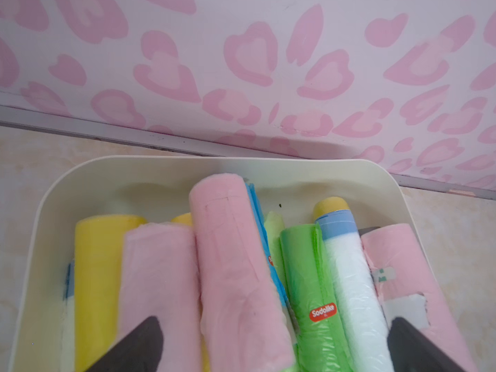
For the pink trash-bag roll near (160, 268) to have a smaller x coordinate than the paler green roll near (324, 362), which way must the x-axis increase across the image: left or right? right
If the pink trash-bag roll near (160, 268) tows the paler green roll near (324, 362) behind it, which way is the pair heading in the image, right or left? left
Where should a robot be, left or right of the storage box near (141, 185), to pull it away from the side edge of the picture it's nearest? right
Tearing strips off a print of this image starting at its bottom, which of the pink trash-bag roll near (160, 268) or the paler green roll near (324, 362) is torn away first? the paler green roll
